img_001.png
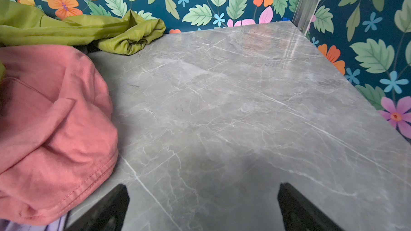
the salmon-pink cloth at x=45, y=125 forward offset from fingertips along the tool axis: 82 mm.
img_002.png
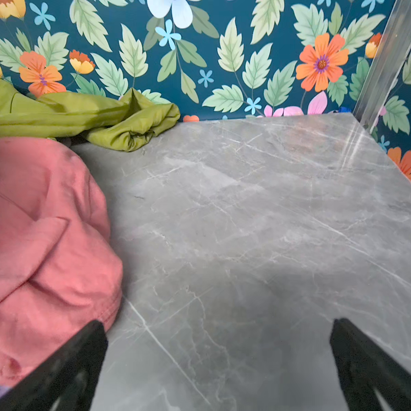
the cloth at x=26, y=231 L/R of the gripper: Left.
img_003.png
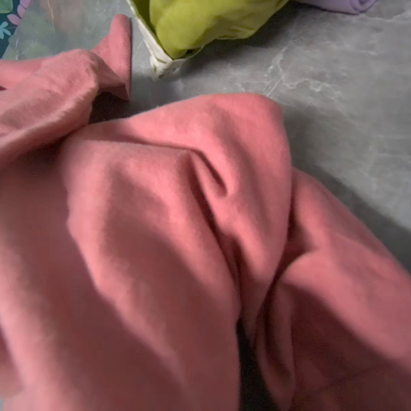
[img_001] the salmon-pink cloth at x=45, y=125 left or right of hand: Left.
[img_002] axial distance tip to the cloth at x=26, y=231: 132 mm.
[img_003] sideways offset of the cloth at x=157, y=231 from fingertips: Left: 19 mm.
